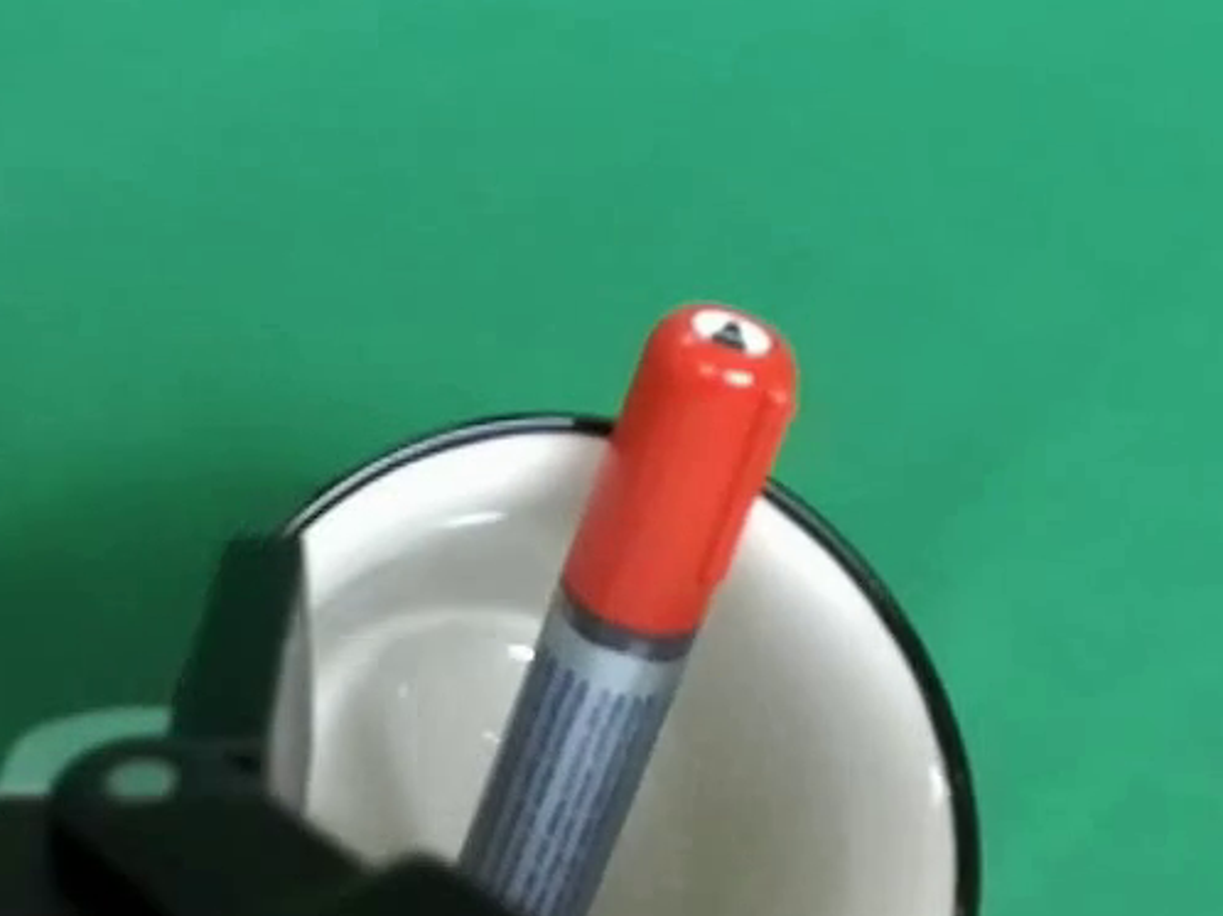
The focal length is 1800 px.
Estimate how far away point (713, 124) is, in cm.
32.8
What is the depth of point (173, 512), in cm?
28.8
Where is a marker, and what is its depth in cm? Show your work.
Position in the image: (691, 440)
Edge pixels: (557, 588), (690, 640)
Size in the image = sqrt((690 - 557)^2 + (640 - 588)^2) = 143 px
Actual size ≈ 1.6 cm
Depth = focal length * actual size / size in the image = 1800 * 1.6 / 143 = 20.1 cm
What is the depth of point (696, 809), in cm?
22.6
